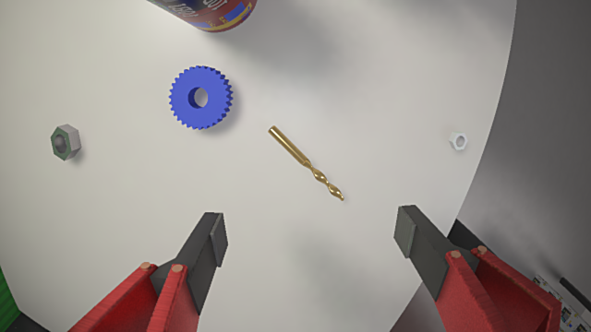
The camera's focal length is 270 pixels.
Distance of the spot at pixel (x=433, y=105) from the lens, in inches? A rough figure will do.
9
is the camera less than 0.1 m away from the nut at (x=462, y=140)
No
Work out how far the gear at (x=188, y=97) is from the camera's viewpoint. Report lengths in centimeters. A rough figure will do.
20
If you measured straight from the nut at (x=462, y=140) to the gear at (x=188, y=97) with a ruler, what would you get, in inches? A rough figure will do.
10
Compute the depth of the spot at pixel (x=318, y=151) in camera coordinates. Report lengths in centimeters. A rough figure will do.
23
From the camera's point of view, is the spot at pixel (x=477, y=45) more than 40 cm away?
No
